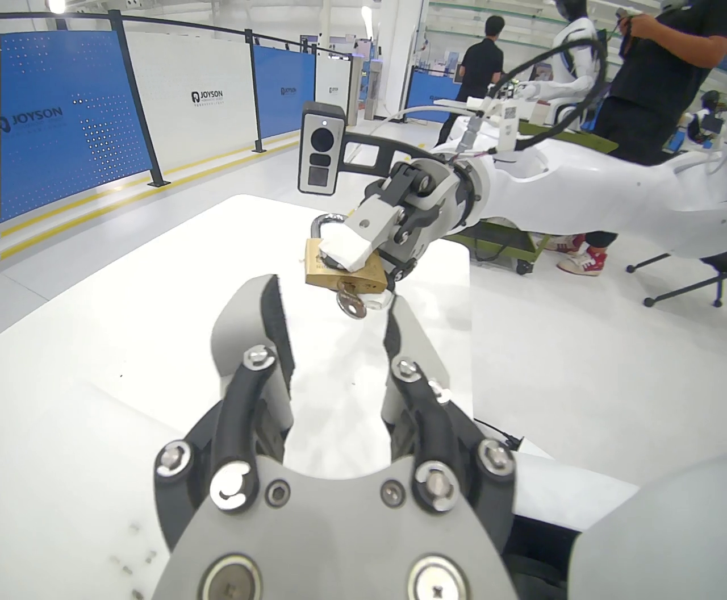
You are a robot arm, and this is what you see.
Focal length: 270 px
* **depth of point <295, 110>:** 360 cm.
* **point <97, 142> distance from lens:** 169 cm.
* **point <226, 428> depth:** 7 cm.
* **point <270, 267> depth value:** 48 cm.
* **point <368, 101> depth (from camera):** 464 cm.
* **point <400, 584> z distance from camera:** 4 cm.
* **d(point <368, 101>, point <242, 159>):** 305 cm.
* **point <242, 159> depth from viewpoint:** 288 cm.
